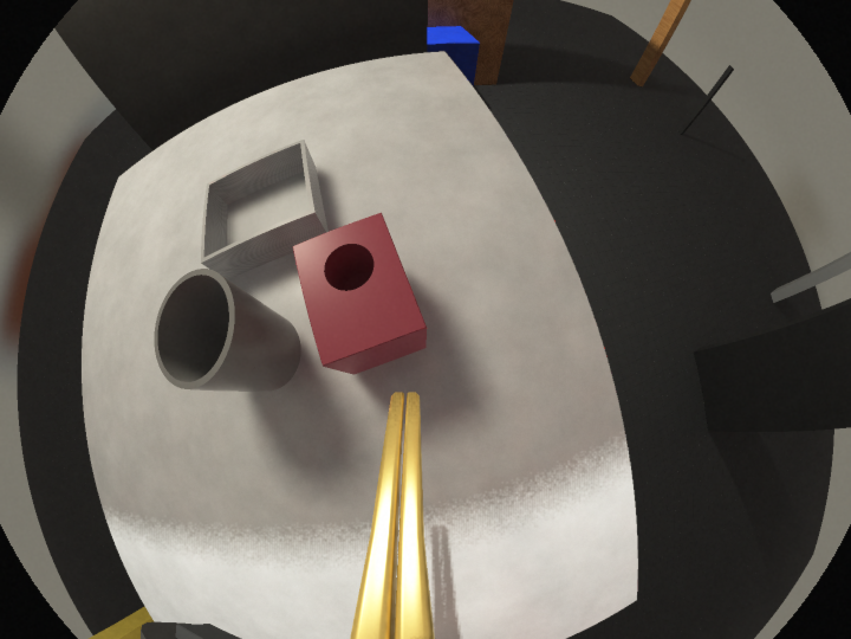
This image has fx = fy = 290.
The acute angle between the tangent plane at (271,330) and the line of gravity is 1 deg.
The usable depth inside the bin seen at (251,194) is 1.4 in.
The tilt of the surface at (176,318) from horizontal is 89 deg.
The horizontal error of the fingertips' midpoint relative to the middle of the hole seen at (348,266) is 2.8 in.
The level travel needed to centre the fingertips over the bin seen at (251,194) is 7.6 in.
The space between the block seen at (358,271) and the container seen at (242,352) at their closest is 1.2 in.
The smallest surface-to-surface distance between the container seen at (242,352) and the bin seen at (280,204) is 1.7 in.
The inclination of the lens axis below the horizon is 76 deg.
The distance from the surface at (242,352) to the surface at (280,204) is 6.3 in.
